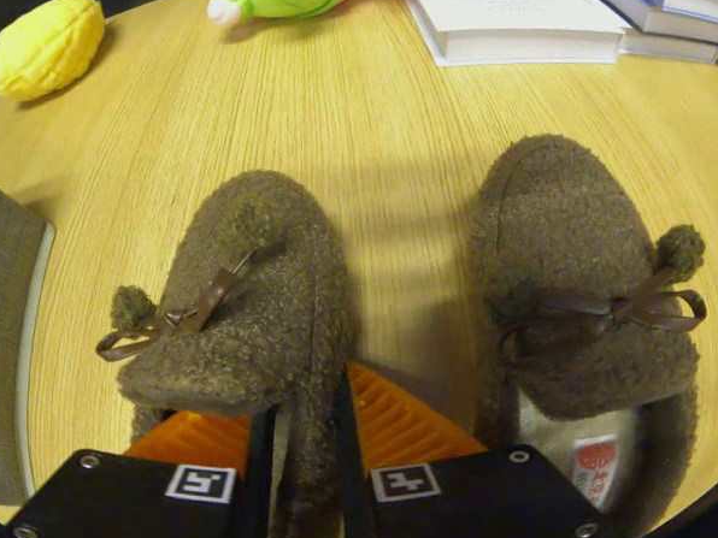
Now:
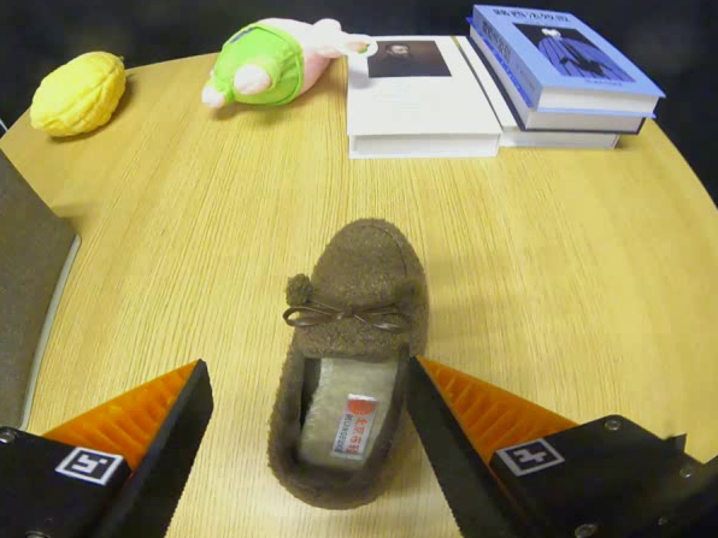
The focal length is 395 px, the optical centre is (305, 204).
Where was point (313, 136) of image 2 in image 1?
[375, 45]
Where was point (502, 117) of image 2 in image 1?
[614, 18]
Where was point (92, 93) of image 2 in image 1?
[60, 36]
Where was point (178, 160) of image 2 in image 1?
[184, 99]
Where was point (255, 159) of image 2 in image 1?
[298, 80]
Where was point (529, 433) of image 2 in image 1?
on the gripper
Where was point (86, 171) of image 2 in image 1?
[58, 136]
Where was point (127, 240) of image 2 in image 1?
[120, 219]
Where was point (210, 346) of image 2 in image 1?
hidden
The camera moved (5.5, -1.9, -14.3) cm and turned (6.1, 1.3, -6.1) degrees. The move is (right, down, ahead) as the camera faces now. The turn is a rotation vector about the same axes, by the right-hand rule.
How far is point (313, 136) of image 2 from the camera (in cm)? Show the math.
In image 1: (375, 45)
Lens distortion: too large to triangulate
Estimated depth: about 45.7 cm
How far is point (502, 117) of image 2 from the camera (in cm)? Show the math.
In image 1: (614, 18)
Lens distortion: too large to triangulate
Estimated depth: about 38.0 cm
